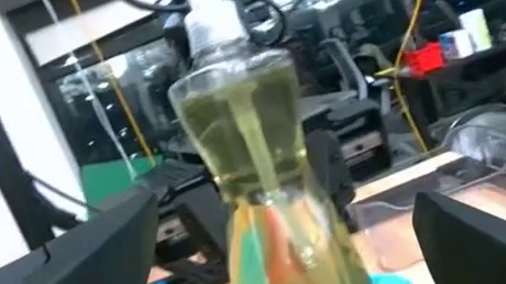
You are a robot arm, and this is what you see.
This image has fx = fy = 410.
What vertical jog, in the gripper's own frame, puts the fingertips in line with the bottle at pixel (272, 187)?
down: 3.5 cm

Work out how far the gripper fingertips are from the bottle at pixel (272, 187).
approx. 8.5 cm

